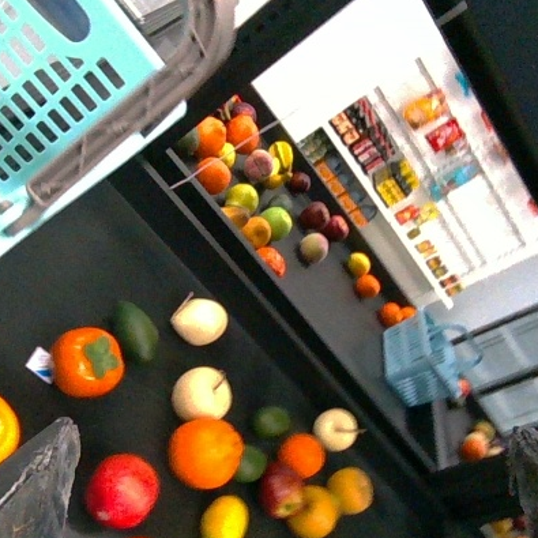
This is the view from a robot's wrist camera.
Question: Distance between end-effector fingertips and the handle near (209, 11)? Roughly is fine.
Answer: 21 centimeters

